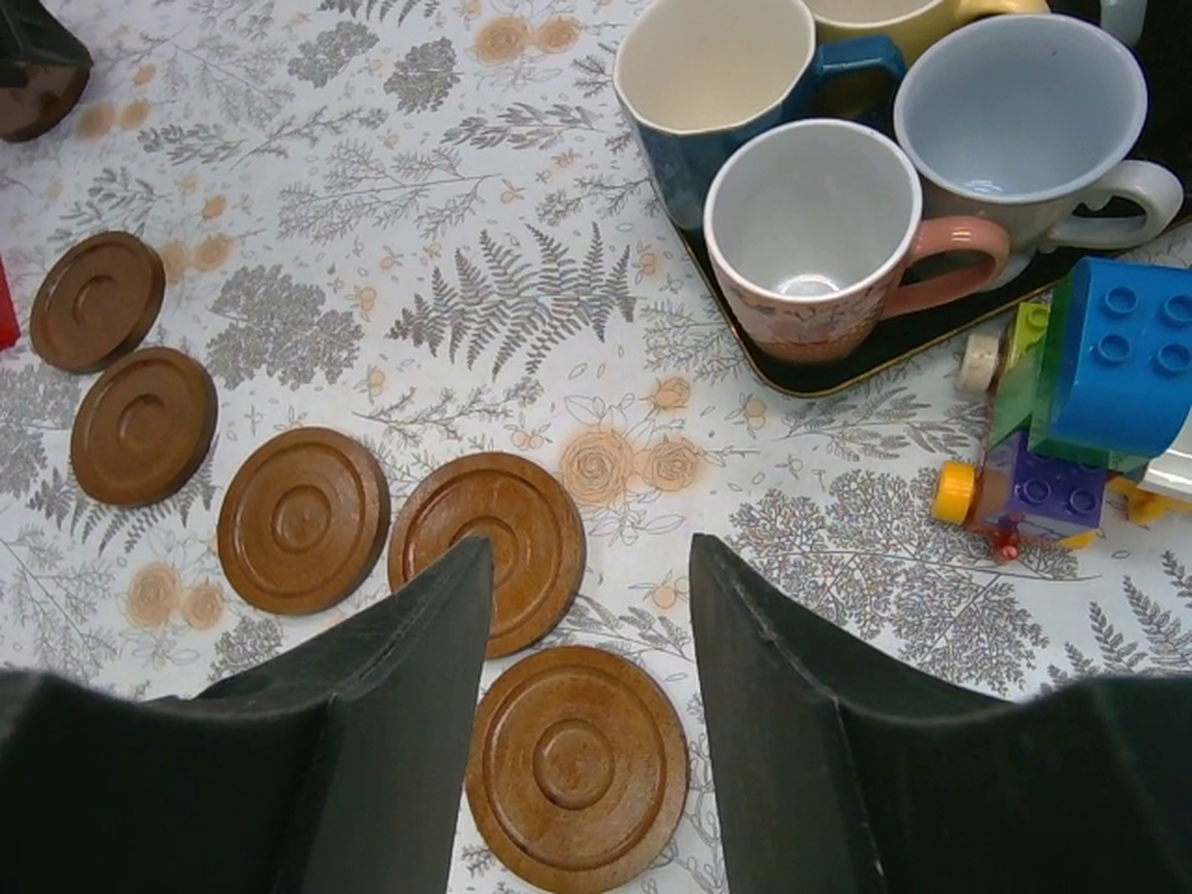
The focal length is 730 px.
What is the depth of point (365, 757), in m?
0.070
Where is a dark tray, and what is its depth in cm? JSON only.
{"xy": [1164, 144], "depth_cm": 28.4}
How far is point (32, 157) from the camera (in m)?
0.601
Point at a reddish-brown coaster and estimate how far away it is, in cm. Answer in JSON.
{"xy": [498, 494], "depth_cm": 39.1}
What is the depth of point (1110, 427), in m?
0.224
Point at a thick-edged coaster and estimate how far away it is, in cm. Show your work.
Position in the image: (304, 516)
Edges: (303, 429), (303, 613)
Span in the image = 613 − 429 = 184 px
Real span ≈ 10.8 cm
Depth = focal length × real span / span in the image = 730 × 10.8 / 184 = 42.8 cm
